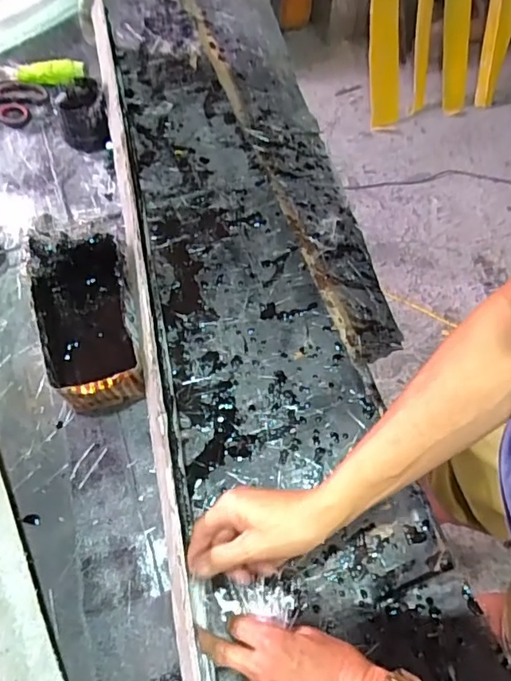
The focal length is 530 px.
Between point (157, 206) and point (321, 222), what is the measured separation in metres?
0.233

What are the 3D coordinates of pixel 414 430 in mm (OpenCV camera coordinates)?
(123, 70, 412)

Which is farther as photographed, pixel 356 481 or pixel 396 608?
pixel 396 608

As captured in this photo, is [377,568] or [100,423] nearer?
[377,568]

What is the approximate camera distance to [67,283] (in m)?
0.651

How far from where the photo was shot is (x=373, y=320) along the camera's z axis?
2.309 ft

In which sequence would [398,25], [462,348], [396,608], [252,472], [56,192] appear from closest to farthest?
[462,348] < [396,608] < [252,472] < [56,192] < [398,25]

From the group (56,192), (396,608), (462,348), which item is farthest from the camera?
(56,192)

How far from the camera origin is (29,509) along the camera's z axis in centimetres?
57.9

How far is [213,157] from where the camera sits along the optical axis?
798mm

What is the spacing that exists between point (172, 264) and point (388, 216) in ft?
3.982

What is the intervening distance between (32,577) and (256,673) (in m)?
0.248

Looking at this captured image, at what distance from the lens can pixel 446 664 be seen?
1.648 ft

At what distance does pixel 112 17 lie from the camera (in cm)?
89.5

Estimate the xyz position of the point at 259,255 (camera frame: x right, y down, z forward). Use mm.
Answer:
(5, -115, 717)

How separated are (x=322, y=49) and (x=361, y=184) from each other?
996 millimetres

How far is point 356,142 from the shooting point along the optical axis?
6.380 feet

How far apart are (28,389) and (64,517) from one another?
0.524 ft

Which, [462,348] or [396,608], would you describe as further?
[396,608]

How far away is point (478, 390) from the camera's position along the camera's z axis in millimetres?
397

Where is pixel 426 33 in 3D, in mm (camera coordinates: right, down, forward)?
(696, -1251, 2162)

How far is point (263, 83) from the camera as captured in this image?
2.908 feet

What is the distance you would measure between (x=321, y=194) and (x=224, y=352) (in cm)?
30.2
